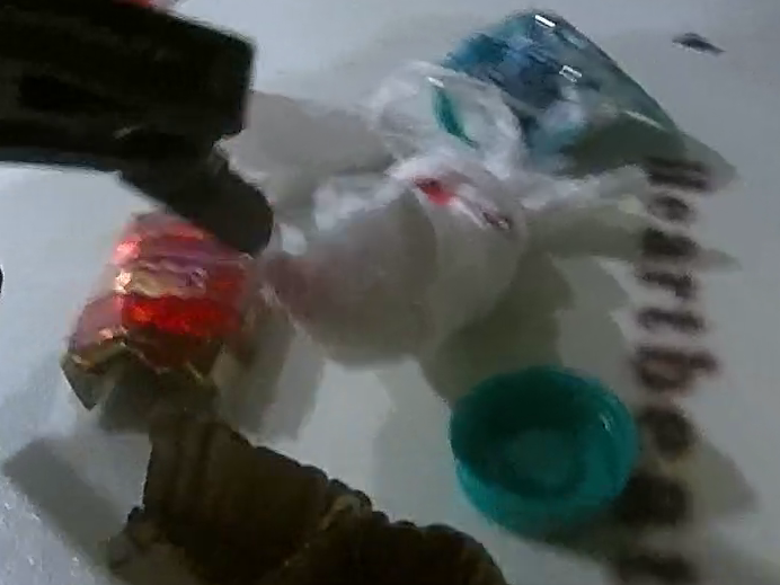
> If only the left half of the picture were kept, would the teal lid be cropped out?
yes
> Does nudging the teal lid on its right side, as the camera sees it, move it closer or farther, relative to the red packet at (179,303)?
closer
